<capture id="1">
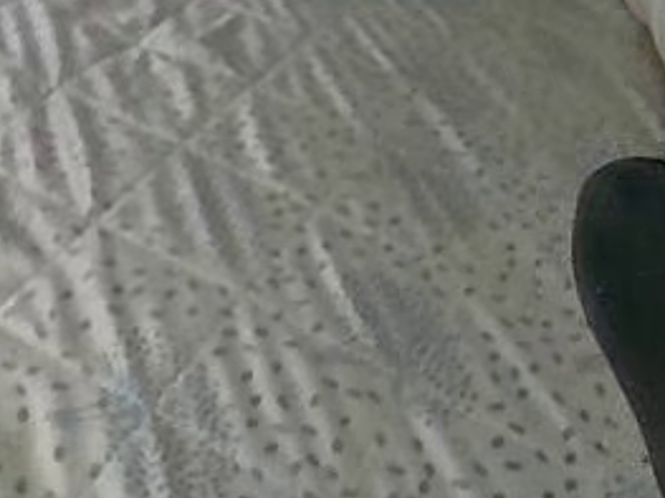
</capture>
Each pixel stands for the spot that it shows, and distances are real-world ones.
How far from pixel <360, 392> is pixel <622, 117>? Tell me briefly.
The Euclidean distance from pixel <622, 117> to pixel <360, 392> measures 40.3 cm.
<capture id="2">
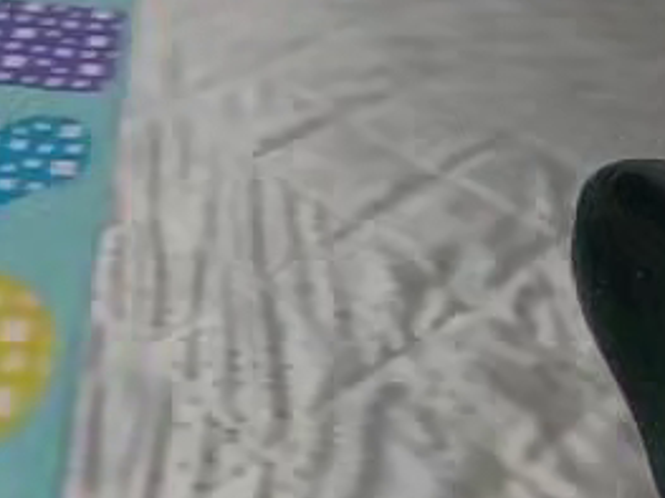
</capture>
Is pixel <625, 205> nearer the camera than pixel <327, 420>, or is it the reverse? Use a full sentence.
Measured from the camera, the closer of pixel <625, 205> and pixel <327, 420> is pixel <625, 205>.
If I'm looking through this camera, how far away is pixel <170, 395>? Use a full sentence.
From the look of it, pixel <170, 395> is 55.5 cm from the camera.
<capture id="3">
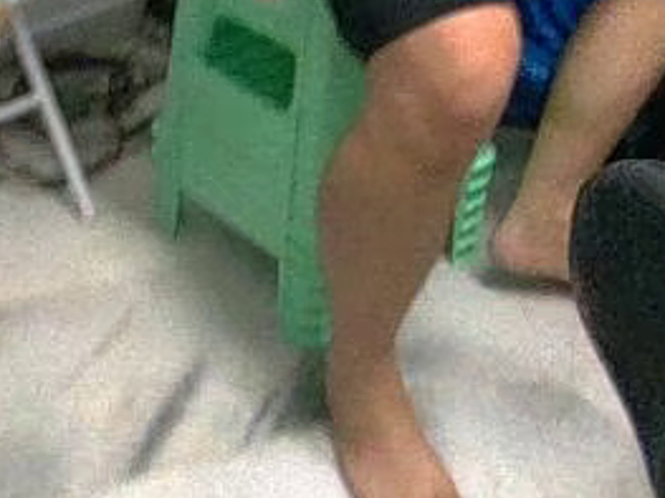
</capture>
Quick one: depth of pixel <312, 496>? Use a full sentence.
Relative to the camera, pixel <312, 496> sits at a depth of 110.3 cm.
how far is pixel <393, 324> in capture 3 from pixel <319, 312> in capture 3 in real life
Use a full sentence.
The segment joining pixel <319, 312> in capture 3 and pixel <393, 324> in capture 3 has a length of 17.6 cm.
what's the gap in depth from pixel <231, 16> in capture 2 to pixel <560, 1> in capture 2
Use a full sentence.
The depth of pixel <560, 1> in capture 2 minus the depth of pixel <231, 16> in capture 2 comes out to 14.1 cm.
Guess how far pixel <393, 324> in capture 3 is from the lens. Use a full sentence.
From where the picture was taken, pixel <393, 324> in capture 3 is about 107.1 cm away.
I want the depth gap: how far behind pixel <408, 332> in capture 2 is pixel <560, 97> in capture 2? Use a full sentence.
With pixel <408, 332> in capture 2 set to zero depth, pixel <560, 97> in capture 2 sits at 24.8 cm.
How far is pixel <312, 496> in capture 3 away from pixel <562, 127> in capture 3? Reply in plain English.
Straight-line distance, pixel <312, 496> in capture 3 to pixel <562, 127> in capture 3: 53.9 cm.
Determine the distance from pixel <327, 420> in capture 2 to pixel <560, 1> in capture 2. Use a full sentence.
The straight-line distance between pixel <327, 420> in capture 2 and pixel <560, 1> in capture 2 is 60.8 cm.
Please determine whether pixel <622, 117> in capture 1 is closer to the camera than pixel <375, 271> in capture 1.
no
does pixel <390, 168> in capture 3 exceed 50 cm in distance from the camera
yes
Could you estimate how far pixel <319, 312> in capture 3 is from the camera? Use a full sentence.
Looking through the camera, pixel <319, 312> in capture 3 is about 123.0 cm away.
